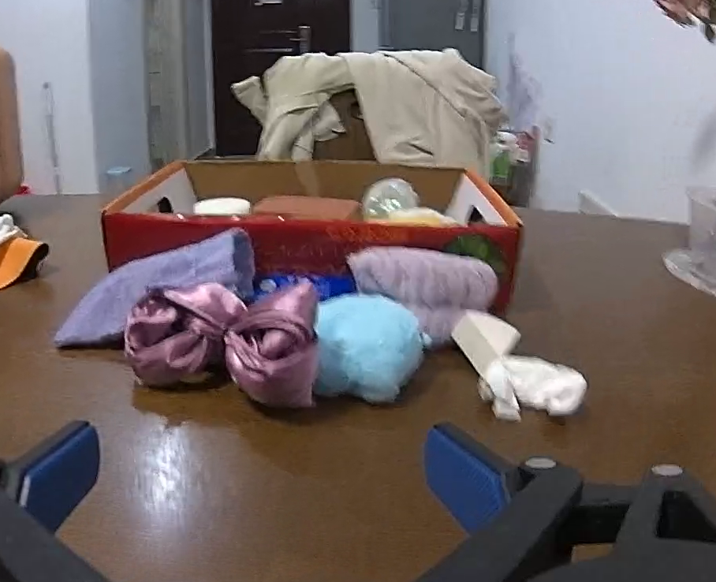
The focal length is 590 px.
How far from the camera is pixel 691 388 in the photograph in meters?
0.36

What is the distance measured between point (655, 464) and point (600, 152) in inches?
53.33

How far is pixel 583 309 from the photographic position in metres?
0.47

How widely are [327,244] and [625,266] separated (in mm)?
335

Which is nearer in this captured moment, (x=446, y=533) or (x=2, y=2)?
(x=446, y=533)

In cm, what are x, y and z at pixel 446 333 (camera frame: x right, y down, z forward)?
(6.0, 2.8, 38.9)

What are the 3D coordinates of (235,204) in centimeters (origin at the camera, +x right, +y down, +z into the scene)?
(-12.7, -9.0, 59.9)

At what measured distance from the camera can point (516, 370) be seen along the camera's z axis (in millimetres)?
340

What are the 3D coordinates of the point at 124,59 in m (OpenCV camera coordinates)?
(-1.272, -1.312, 2.918)

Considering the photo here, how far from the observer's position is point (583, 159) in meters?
1.60

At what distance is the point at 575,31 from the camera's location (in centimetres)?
158.7

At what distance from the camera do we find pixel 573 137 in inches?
65.77

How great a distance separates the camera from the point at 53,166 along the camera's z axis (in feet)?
8.85

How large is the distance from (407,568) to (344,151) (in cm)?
110.1

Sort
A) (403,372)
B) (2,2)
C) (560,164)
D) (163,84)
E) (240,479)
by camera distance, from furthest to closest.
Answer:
(163,84) > (2,2) > (560,164) > (403,372) > (240,479)

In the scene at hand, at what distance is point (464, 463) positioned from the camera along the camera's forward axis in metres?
0.12

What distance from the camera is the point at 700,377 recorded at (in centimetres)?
37.0

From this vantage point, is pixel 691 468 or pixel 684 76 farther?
pixel 684 76

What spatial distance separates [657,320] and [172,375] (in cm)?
38.8

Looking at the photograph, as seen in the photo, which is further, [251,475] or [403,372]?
[403,372]

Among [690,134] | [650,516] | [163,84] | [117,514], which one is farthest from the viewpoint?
[163,84]

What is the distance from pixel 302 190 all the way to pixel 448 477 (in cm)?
54.1

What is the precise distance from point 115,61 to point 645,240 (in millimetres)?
2974
